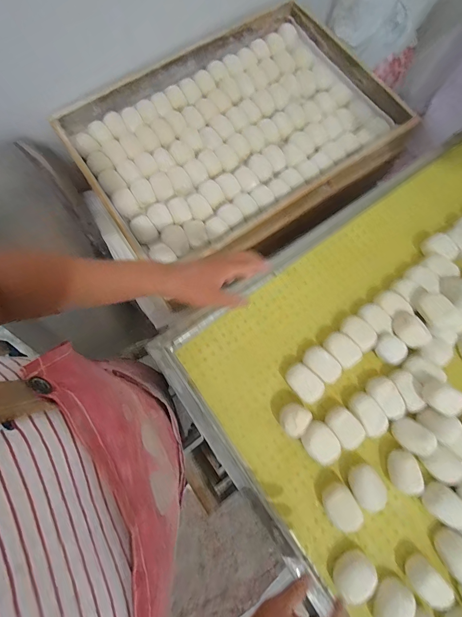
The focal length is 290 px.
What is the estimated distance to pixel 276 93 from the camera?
795 mm

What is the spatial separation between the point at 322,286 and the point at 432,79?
1.493 m

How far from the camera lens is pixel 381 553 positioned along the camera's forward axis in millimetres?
556

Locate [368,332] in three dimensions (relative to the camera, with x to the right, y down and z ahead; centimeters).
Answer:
(27.8, 4.6, 60.2)

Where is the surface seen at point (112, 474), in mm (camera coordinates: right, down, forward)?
(-101, 140, 254)

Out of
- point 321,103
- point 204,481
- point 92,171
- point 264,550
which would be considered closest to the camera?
point 204,481

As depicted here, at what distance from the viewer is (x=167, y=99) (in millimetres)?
760

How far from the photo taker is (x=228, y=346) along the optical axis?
625 mm

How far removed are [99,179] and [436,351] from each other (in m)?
0.856

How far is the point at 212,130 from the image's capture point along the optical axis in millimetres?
763

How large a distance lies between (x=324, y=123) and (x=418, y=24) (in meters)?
0.765

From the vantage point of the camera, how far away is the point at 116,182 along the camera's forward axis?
0.718 m

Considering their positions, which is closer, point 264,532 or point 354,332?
point 354,332

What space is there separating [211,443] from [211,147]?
70.4 cm

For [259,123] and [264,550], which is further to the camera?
[264,550]

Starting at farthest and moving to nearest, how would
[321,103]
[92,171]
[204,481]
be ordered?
1. [321,103]
2. [92,171]
3. [204,481]

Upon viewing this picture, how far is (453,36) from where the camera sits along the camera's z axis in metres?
1.220

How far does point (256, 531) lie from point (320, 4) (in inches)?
78.67

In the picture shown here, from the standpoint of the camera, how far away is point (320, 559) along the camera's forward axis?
0.545 metres

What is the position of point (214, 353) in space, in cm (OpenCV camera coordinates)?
(-3.6, 9.2, 62.1)

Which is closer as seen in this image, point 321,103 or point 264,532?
point 321,103

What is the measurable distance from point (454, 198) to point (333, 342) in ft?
1.813

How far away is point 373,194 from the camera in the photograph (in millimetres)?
656
